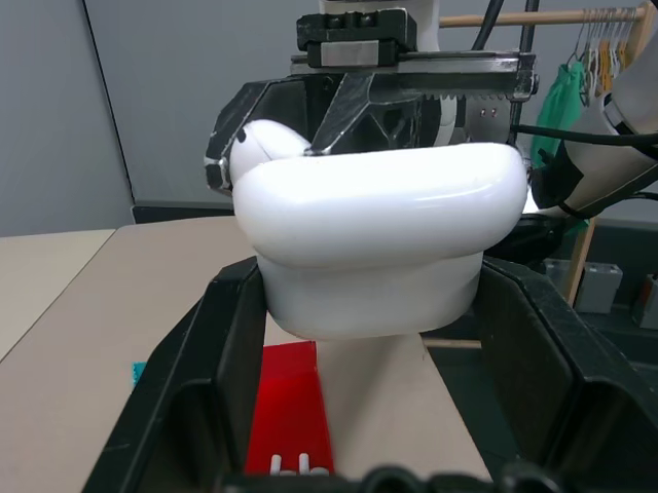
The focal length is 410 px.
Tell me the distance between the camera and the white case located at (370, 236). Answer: 6.8 cm
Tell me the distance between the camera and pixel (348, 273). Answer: 8.2 cm
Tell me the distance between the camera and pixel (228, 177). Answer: 7.8 cm
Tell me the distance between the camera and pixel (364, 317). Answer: 8.8 cm
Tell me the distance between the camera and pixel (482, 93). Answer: 9.9 cm
